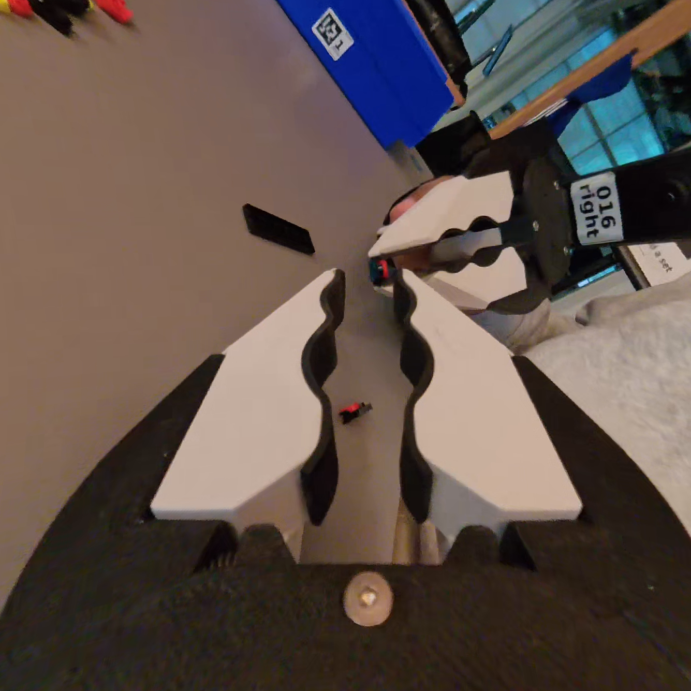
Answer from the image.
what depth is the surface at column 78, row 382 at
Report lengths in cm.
12.3
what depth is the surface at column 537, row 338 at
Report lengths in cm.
36.3
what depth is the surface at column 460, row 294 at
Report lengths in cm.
18.2
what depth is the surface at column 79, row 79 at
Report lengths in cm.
17.0
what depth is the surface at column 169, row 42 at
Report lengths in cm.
23.3
